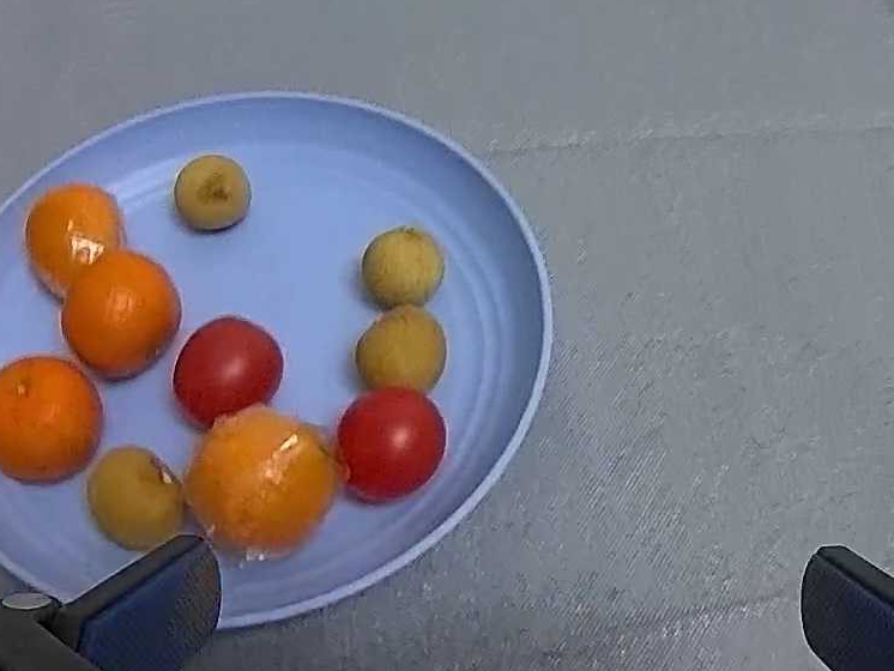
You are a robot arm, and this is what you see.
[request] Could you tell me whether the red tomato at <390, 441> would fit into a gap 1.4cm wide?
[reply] no
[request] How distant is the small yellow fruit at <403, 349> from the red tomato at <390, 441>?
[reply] 3.3cm
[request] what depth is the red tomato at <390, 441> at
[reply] 23.0cm
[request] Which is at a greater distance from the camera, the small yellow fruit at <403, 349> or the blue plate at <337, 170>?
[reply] the blue plate
